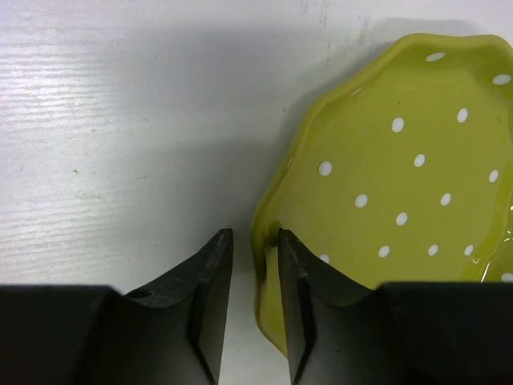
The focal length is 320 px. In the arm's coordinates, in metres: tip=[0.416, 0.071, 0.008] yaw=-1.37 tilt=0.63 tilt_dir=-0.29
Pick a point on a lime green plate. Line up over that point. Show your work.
Lime green plate: at (393, 184)
Where the gripper would land: (253, 235)
Gap right in the image ≈ 0.074 m
Gap up in the image ≈ 0.019 m
Image right, in the arm's axes = (cos(yaw), sin(yaw)) = (cos(-1.37), sin(-1.37)) = (0.199, -0.980)
Image up, in the arm's axes = (-sin(yaw), cos(yaw)) = (0.980, 0.199)
Move = gap right × image right + gap up × image up = 0.074 × (0.199, -0.980) + 0.019 × (0.980, 0.199) = (0.033, -0.069) m
Target = tip + move = (0.416, 0.071) + (0.033, -0.069) = (0.449, 0.002) m
Length of the move = √(0.033² + (-0.069)²) = 0.076 m
Lined up to begin with (within 0.02 m)? 0.076 ≥ 0.02, so no
